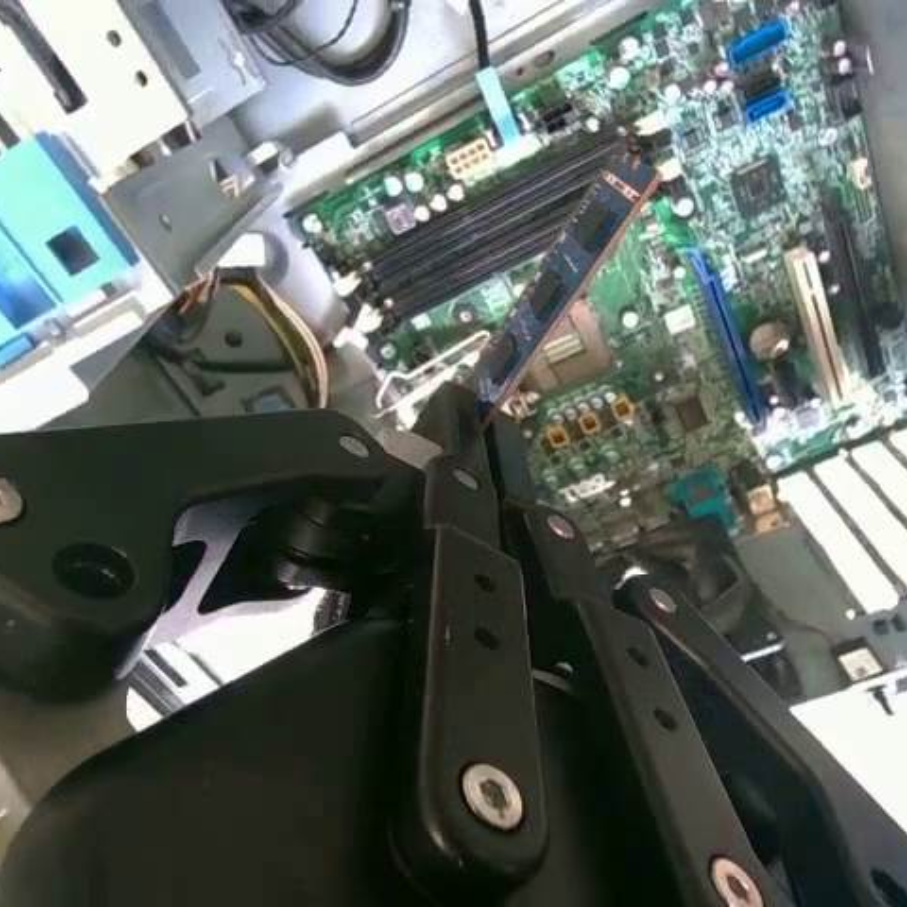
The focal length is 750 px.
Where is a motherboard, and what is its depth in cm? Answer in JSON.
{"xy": [735, 344], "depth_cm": 36.9}
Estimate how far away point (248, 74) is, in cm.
27.8
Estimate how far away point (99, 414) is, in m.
0.320
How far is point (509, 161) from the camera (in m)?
0.328
